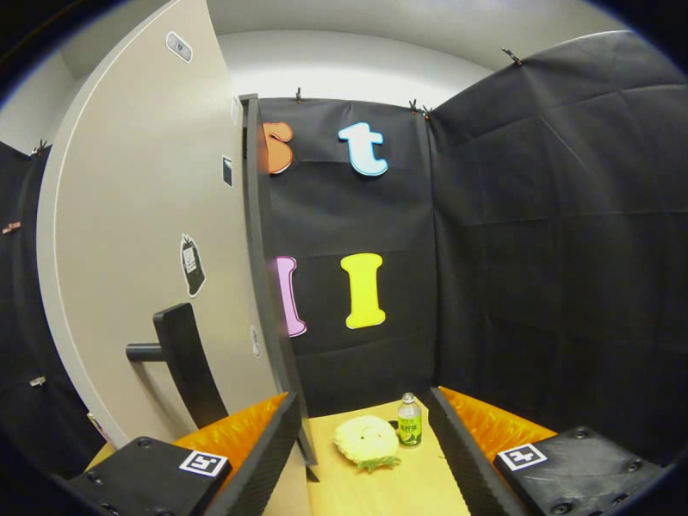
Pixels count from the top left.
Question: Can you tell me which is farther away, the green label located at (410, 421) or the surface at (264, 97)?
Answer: the surface at (264, 97)

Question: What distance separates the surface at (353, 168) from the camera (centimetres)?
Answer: 95.6cm

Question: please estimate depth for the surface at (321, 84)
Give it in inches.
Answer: 39.1in

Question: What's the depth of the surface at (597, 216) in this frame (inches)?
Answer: 18.3in

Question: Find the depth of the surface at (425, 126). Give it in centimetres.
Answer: 102.3cm

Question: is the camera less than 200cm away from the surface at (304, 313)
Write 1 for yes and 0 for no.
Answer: 1

